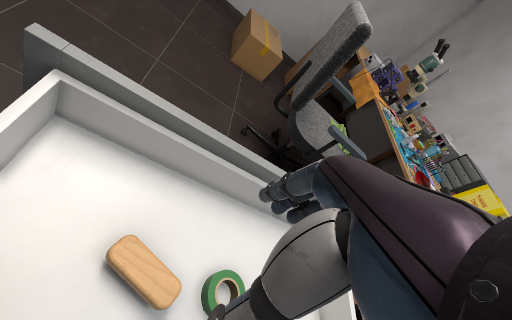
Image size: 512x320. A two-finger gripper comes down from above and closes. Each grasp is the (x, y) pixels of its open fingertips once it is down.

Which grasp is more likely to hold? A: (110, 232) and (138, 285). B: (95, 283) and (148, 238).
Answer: B

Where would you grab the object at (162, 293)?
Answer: [[118, 296], [158, 255]]

